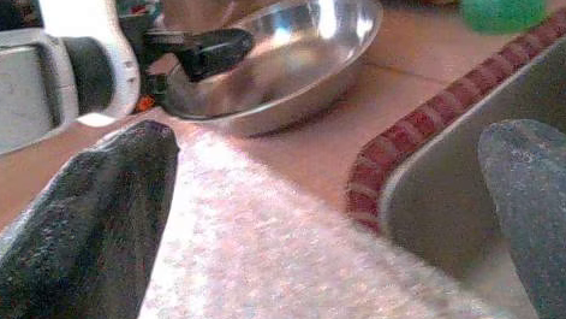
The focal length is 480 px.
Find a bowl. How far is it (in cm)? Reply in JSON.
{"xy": [314, 37], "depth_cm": 38.2}
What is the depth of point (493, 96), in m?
0.309
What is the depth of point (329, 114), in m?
0.308
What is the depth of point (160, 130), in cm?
9.5
